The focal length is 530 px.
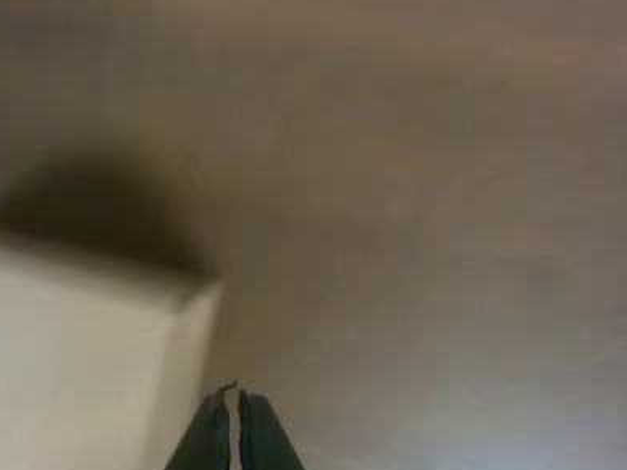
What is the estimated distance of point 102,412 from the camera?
0.217m

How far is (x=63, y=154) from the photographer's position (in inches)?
12.96

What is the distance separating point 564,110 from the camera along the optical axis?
322 millimetres

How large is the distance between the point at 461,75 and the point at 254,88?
0.407 feet

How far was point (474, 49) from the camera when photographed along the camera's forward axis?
1.066 feet

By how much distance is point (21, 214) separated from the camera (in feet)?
1.076

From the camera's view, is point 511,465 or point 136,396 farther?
point 511,465

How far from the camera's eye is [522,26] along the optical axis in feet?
1.065

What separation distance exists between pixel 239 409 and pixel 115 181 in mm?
164

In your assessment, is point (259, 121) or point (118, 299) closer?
point (118, 299)

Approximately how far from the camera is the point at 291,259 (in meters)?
0.321

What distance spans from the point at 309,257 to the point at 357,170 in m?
0.060

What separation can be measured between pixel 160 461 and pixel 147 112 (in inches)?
8.26

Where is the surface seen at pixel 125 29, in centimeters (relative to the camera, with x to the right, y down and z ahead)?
(-12.5, -13.7, 33.3)

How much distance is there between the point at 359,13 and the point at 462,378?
8.91 inches

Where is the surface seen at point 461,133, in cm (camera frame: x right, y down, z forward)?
(8.5, -6.0, 32.3)

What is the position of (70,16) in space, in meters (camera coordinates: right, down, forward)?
(-0.165, -0.149, 0.334)

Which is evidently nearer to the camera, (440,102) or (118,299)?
(118,299)

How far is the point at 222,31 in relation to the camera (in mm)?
330

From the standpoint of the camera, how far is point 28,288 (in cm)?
22.1

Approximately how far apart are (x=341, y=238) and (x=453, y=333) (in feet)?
0.274
